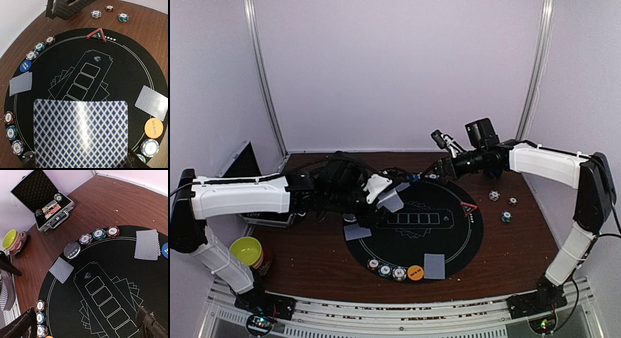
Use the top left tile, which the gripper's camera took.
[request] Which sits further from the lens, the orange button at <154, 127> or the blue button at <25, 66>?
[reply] blue button
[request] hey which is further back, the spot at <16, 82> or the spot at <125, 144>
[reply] spot at <16, 82>
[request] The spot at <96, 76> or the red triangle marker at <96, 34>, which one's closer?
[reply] spot at <96, 76>
